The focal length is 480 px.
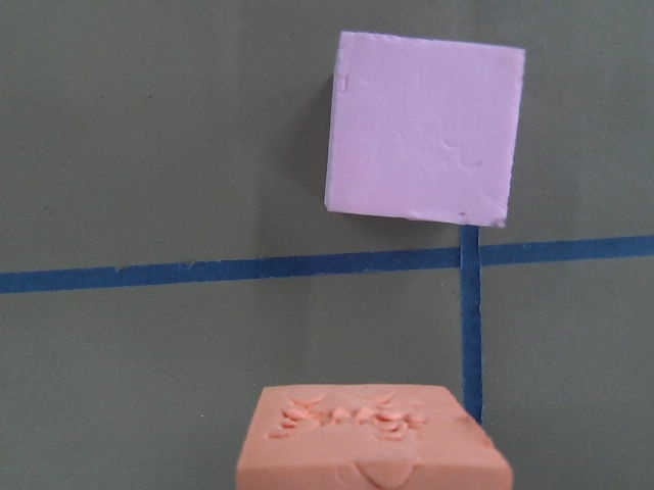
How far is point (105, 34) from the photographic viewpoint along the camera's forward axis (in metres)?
0.205

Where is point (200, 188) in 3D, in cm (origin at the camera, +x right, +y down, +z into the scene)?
(-5.7, -2.7, 21.5)

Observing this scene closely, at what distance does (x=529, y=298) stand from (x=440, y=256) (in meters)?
0.048

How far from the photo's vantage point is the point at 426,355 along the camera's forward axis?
229mm

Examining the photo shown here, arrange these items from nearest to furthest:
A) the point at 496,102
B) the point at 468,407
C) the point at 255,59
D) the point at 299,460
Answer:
the point at 299,460 → the point at 496,102 → the point at 255,59 → the point at 468,407

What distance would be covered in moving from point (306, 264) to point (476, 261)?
80mm

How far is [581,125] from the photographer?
8.56 inches

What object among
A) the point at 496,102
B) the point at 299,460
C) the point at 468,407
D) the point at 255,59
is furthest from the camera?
the point at 468,407

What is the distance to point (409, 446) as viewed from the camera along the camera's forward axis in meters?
0.110

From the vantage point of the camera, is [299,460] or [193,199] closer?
[299,460]

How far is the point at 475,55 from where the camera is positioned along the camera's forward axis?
0.509 ft

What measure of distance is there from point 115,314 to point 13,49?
124mm

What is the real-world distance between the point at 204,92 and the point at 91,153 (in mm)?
57

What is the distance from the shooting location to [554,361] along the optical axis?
0.758 feet

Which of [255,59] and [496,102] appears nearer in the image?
[496,102]

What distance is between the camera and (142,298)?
22.0 centimetres

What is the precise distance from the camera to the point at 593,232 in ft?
0.735

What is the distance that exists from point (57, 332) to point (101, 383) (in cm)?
3.1

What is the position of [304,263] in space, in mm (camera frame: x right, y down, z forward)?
(-11, 7, 221)

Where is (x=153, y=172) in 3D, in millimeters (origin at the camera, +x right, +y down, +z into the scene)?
(-78, -34, 213)

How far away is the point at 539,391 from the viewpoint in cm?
23.3

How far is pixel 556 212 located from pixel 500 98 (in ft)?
0.290

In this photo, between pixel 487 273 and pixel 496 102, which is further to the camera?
pixel 487 273
